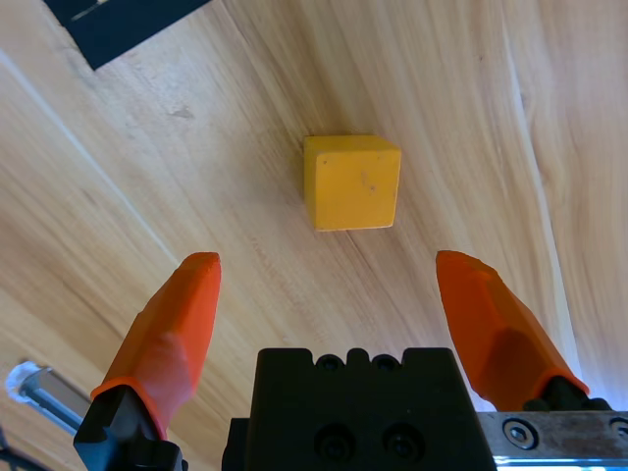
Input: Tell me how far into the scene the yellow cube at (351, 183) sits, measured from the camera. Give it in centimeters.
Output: 17.8
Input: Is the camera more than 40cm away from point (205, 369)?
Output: no
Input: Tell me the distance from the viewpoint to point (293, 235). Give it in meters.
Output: 0.230
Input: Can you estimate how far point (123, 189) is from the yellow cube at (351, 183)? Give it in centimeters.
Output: 12.1
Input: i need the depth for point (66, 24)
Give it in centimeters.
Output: 16.6
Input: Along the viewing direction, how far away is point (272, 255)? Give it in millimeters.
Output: 234
